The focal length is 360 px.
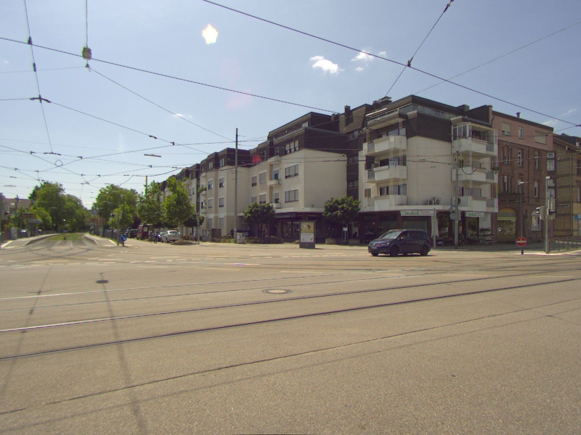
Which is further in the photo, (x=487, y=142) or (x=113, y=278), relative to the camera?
(x=487, y=142)

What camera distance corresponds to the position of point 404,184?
35489 mm

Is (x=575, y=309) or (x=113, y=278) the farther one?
(x=113, y=278)

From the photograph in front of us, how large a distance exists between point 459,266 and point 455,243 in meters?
19.8

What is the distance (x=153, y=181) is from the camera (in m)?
55.3

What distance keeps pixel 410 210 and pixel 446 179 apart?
243 inches

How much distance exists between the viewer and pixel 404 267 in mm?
13792

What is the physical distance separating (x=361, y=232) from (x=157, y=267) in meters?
30.2

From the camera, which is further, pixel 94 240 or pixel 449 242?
pixel 449 242

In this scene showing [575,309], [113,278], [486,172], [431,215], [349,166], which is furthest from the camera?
[349,166]

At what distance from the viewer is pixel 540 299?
25.4ft

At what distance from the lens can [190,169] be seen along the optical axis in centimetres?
6327

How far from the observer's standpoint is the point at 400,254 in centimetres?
2072

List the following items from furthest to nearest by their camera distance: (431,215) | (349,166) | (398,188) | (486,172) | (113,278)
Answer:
(349,166) > (486,172) > (398,188) > (431,215) > (113,278)

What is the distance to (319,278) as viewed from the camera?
34.3 ft

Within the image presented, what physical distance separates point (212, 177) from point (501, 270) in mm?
44258

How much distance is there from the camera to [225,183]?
163ft

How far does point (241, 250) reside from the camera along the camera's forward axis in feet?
75.1

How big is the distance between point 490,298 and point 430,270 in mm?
5053

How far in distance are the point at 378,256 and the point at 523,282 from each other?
29.9ft

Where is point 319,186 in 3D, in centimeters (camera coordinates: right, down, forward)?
(326, -344, 4084)

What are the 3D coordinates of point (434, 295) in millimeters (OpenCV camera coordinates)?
(3183, 1664, 8079)

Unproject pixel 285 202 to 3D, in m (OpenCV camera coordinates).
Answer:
(-0.66, -1.76, 42.69)
